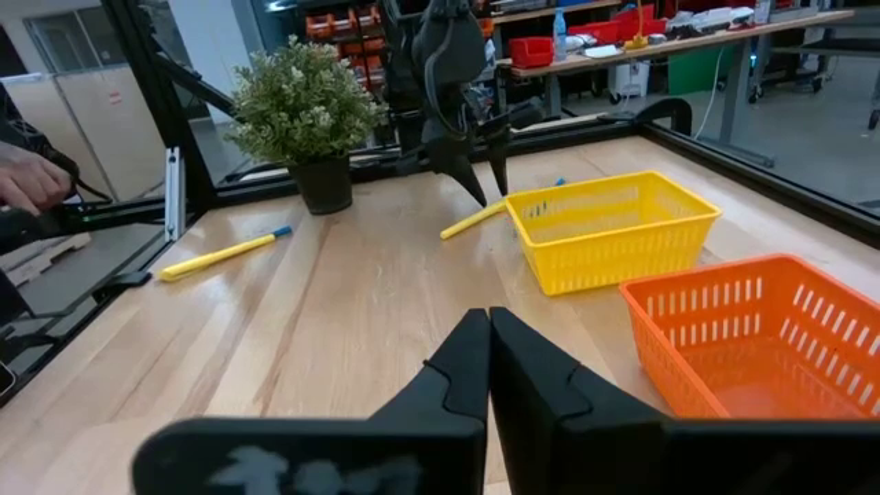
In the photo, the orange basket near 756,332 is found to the right of the gripper.
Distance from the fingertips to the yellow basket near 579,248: 25cm.
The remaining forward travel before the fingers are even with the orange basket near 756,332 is 15cm.
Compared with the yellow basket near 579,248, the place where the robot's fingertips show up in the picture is lower.
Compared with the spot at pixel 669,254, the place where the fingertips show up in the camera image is lower.
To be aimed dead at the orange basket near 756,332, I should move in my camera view down.
